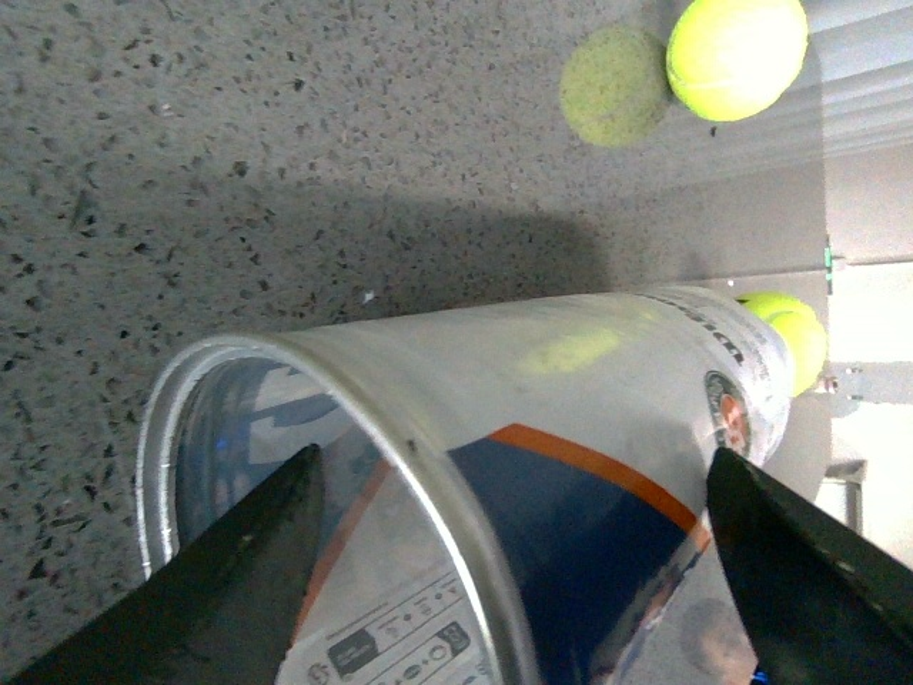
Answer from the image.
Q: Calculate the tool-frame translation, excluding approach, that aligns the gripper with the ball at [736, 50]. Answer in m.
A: right by 0.127 metres; up by 0.059 metres
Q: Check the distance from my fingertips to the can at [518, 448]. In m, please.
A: about 0.028 metres
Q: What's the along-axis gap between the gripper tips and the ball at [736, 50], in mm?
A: about 229 millimetres
